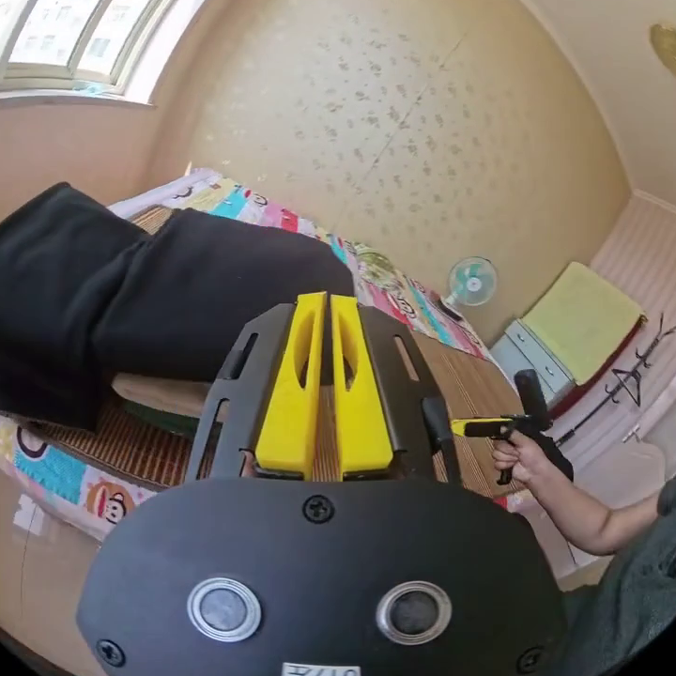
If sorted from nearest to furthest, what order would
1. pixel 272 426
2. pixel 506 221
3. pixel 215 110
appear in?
1. pixel 272 426
2. pixel 215 110
3. pixel 506 221

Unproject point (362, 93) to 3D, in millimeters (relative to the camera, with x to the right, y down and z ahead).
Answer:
(158, -1402, 1108)

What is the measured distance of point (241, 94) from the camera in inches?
40.87

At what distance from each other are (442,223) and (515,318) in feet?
4.408

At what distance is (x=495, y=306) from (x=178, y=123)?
2854 mm

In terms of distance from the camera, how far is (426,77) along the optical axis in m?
1.043

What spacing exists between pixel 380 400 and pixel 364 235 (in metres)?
1.781

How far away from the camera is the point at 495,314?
88.22 inches

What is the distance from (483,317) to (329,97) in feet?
7.109

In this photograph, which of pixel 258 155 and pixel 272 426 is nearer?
pixel 272 426

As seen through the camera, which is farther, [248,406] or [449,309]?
[449,309]

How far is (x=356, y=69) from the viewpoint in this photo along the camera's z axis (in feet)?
3.306

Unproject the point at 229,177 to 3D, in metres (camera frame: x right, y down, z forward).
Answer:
(-0.680, -0.980, 1.363)

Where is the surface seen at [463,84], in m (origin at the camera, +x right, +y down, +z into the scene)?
(0.829, -1.566, 1.063)

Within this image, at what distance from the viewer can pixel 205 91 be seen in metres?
0.984

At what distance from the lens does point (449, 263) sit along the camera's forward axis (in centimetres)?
188.5

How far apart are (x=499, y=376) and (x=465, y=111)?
1.706 m

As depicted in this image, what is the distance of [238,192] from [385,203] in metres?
0.937

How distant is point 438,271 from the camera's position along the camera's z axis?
192.2 centimetres

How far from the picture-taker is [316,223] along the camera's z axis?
161.8cm

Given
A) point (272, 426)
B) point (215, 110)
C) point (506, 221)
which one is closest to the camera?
point (272, 426)

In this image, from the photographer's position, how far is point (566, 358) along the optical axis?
1.781m

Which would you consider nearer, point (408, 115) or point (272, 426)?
point (272, 426)
